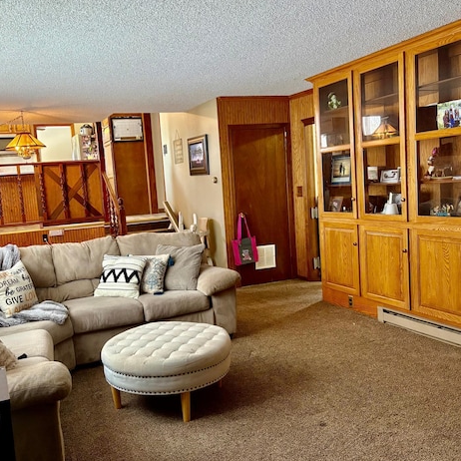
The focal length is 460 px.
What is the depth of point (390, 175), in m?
4.04
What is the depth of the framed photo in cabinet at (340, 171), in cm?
454.7
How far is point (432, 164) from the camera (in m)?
3.67
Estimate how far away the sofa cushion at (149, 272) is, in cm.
395.7
